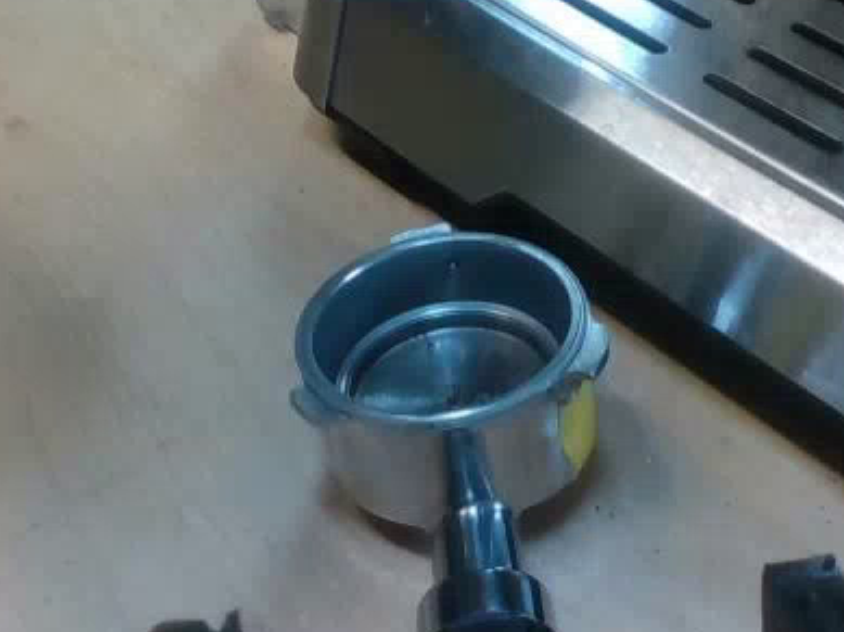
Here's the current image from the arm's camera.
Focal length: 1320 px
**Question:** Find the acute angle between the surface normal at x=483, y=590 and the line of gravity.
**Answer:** 13°

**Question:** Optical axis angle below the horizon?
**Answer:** 44°

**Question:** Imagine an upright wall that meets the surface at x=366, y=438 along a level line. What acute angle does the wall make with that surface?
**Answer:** 4°

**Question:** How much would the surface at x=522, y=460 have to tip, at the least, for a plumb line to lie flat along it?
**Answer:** 2°

